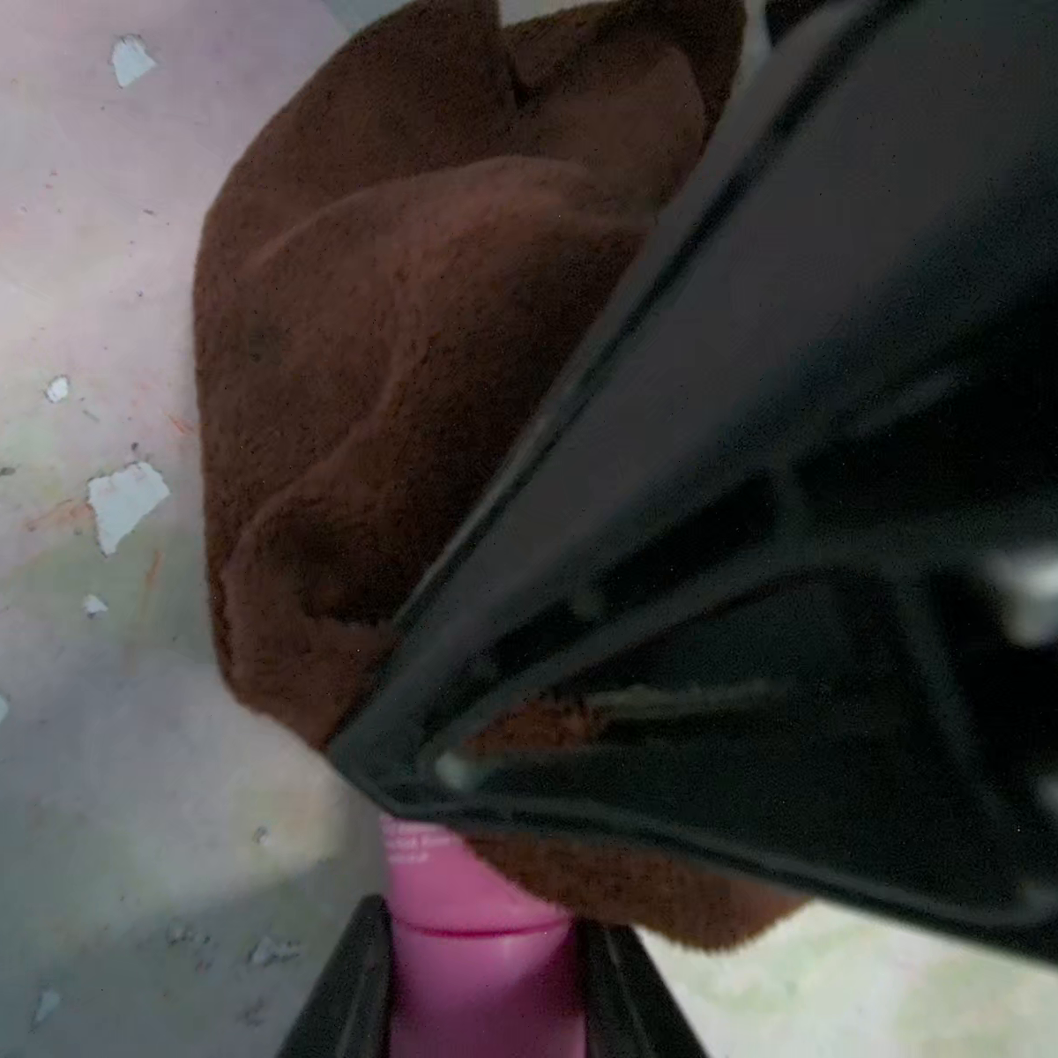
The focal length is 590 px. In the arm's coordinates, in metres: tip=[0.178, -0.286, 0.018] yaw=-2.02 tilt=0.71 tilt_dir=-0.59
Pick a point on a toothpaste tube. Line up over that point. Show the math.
Toothpaste tube: at (479, 972)
Where the gripper would land: (487, 899)
Offset right in the picture ≈ -0.002 m
Offset up in the picture ≈ -0.004 m
Picture right, in the arm's axes = (cos(yaw), sin(yaw)) = (cos(-2.02), sin(-2.02)) = (-0.434, -0.901)
Picture up, in the arm's axes = (-sin(yaw), cos(yaw)) = (0.901, -0.434)
Move = offset right * picture right + offset up * picture up = -0.002 * (-0.434, -0.901) + (-0.004) * (0.901, -0.434) = (-0.003, 0.004) m
Target = tip + move = (0.178, -0.286) + (-0.003, 0.004) = (0.175, -0.282) m
Length of the move = sqrt((-0.003)^2 + 0.004^2) = 0.005 m
Lined up already (within 0.02 m)? 0.005 < 0.02, so yes
